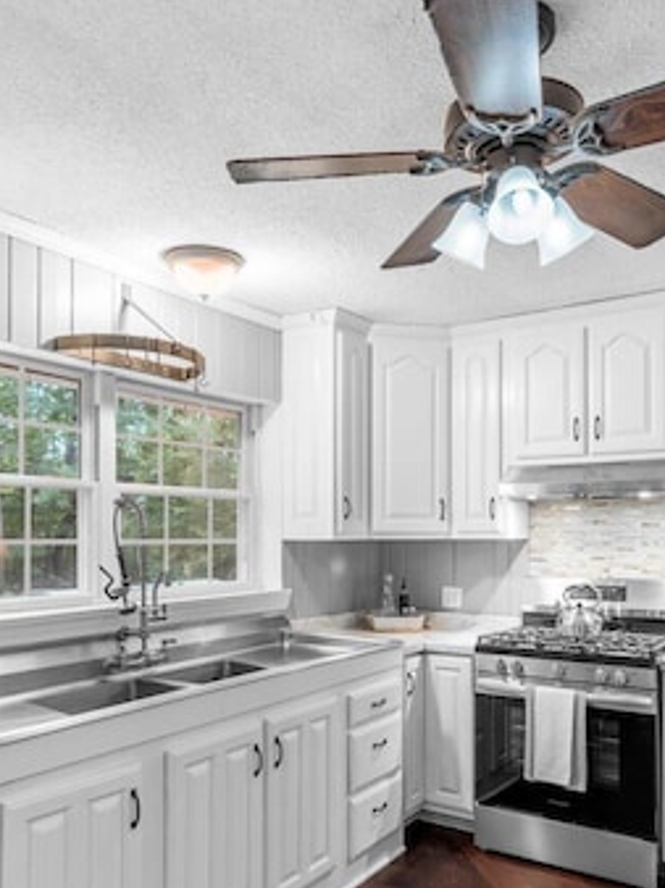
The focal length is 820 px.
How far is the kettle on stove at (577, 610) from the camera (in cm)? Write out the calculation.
Edges: (581, 582), (581, 638)
Physical size: about 26.5 cm
Apparent size = 638 - 582 = 56 px
Depth = focal length * physical size / apparent size = 820 * 26.5 / 56 = 388.0 cm
